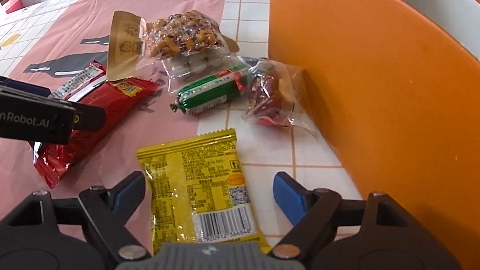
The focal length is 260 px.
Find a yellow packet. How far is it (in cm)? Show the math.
Location: (198, 186)
Endpoints: (151, 207), (247, 188)
Size in the image = sqrt((247 - 151)^2 + (207 - 188)^2) = 98 px
Real size ≈ 5.8 cm
Distance from the camera = focal length * real size / size in the image = 260 * 5.8 / 98 = 15.4 cm
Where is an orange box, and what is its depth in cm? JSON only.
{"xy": [371, 75], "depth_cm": 11.4}
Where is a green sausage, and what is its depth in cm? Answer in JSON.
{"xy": [210, 94], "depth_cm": 19.3}
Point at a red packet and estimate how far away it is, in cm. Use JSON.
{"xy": [114, 107], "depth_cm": 19.5}
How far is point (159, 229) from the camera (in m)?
0.138
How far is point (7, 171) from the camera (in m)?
0.177
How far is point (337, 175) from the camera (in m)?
0.158
